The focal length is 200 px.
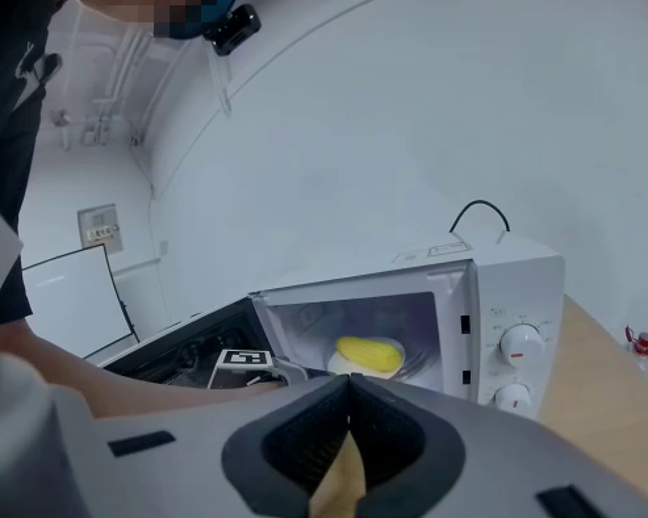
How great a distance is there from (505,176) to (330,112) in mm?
676

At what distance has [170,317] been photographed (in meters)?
1.870

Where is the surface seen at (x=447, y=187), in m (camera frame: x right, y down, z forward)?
(0.389, -0.238, 0.546)

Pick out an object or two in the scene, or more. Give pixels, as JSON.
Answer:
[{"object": "yellow corn", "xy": [370, 356]}]

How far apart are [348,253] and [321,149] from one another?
1.430ft

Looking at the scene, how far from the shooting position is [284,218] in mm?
920

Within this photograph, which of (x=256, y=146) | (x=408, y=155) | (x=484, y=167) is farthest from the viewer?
(x=256, y=146)

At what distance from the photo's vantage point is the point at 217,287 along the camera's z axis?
1.382 m

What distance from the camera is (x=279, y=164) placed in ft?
2.886

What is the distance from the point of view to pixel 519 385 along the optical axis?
0.112 meters

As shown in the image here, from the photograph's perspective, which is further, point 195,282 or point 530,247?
point 195,282

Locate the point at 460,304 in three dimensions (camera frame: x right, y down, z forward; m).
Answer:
(0.135, 0.044, 0.165)

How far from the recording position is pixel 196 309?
1.704 m

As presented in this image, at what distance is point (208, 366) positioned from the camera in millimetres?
260

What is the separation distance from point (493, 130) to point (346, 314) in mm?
734

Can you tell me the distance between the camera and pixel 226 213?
1.155m

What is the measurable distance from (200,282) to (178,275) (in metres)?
0.512

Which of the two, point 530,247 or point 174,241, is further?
point 174,241
